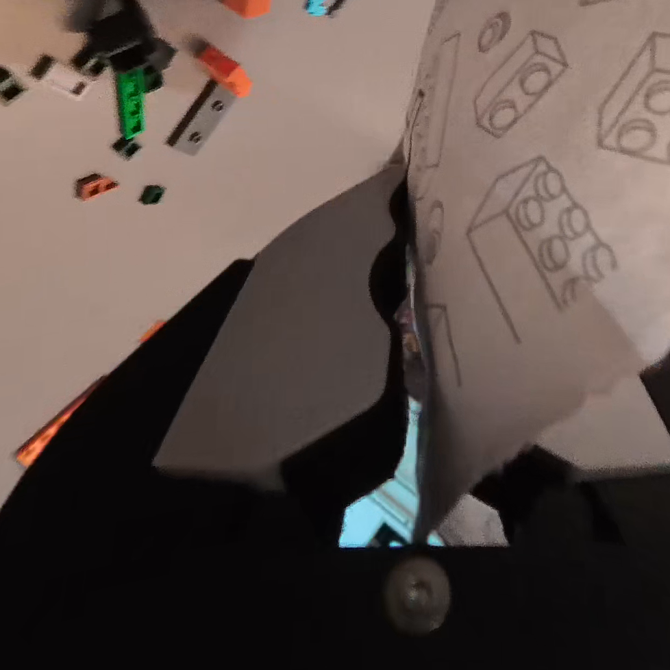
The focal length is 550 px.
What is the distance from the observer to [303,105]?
282 mm

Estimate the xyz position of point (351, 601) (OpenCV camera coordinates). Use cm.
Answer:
(0.2, 2.2, 5.6)

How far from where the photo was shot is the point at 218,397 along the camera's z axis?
0.079 metres

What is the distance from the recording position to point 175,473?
72mm

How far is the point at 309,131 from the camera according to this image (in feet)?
1.014

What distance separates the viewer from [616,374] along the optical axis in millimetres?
59

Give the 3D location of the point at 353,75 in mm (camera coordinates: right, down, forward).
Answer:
(11, -156, 305)

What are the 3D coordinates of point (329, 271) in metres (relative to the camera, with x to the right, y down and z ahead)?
(0.000, -0.012, 0.094)

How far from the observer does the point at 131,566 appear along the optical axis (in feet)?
0.216

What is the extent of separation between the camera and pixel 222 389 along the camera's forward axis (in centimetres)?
8.0

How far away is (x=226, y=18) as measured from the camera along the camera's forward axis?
194mm

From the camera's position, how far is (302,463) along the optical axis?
7.1 centimetres
